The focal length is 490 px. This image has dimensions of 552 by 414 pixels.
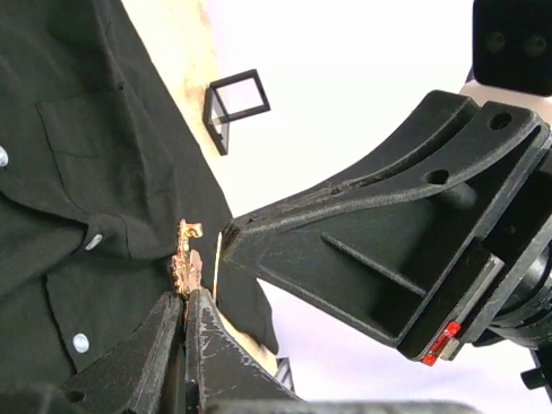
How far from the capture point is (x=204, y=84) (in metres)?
0.666

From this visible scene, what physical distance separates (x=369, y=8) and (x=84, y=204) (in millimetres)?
575

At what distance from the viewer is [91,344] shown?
0.293 meters

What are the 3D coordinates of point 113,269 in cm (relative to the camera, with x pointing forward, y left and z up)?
(33.7, 11.7, -4.5)

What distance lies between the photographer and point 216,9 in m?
0.785

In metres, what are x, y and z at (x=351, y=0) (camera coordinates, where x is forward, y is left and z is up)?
(0.747, -0.109, 0.306)

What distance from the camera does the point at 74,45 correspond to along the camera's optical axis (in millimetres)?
325

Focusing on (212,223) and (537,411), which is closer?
(212,223)

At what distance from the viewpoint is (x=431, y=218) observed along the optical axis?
0.194 metres

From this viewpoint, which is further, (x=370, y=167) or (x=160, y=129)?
(x=160, y=129)

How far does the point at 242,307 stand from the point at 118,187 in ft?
0.976

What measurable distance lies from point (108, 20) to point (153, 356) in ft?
1.093

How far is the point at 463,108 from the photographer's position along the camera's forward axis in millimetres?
206

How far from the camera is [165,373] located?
0.266 feet

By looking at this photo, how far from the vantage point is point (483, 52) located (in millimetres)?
223

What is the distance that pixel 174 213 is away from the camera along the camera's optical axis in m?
0.428

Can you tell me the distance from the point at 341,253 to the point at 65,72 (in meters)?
0.249

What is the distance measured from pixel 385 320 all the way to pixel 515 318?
7.6 cm

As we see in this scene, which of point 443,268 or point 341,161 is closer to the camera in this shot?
point 443,268

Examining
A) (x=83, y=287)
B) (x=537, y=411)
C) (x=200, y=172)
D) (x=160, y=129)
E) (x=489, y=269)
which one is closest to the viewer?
(x=489, y=269)

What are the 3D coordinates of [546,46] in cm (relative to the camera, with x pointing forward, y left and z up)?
(20.5, -10.4, 6.2)

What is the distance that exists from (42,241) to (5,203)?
0.114 ft

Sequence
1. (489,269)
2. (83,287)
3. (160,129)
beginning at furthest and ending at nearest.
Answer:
(160,129)
(83,287)
(489,269)
